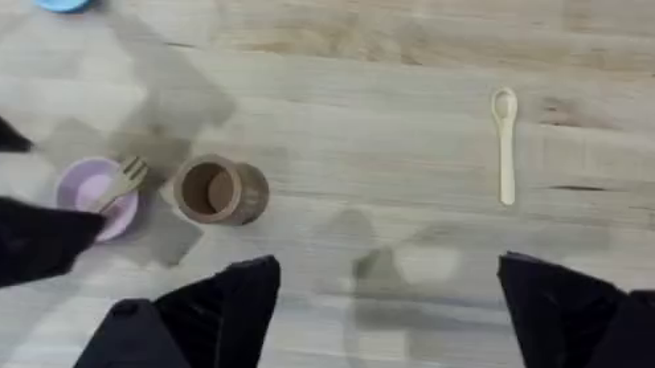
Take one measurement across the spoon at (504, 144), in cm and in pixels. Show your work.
Real span ≈ 11.2 cm
Opposite edges: (504, 88), (504, 204)
Apparent span = 204 - 88 = 116 px
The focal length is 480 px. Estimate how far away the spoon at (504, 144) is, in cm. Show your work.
Depth = focal length * real span / apparent span = 480 * 11.2 / 116 = 46.3 cm
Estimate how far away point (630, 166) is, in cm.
46.2
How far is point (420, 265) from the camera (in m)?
0.459
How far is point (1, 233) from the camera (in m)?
0.293
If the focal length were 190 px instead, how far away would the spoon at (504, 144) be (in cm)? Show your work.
Depth = focal length * real span / apparent span = 190 * 11.2 / 116 = 18.3 cm
